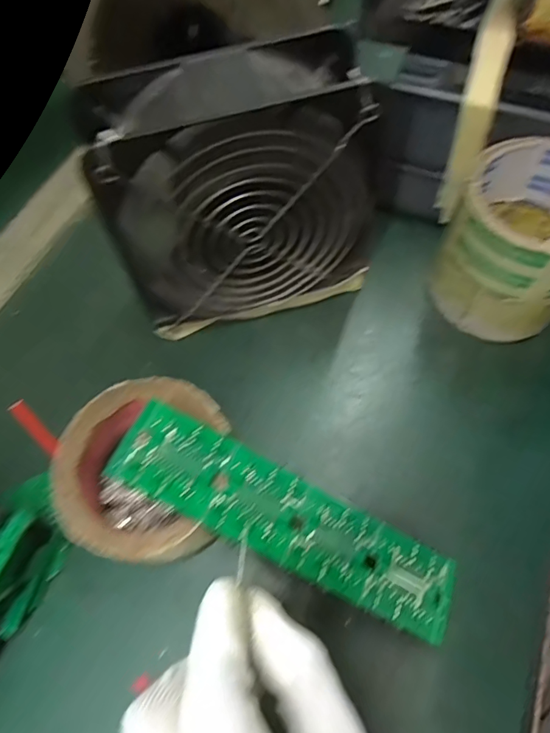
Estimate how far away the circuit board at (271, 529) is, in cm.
22.7
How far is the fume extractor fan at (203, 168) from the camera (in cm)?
27.7
